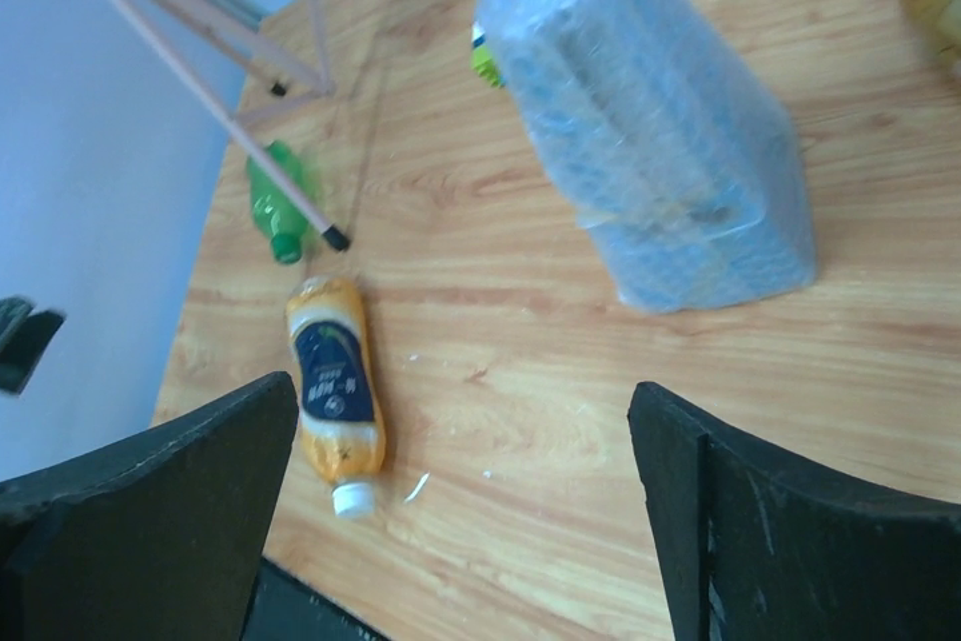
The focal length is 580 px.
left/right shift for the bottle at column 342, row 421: left by 104 mm
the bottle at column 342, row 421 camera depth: 441 mm
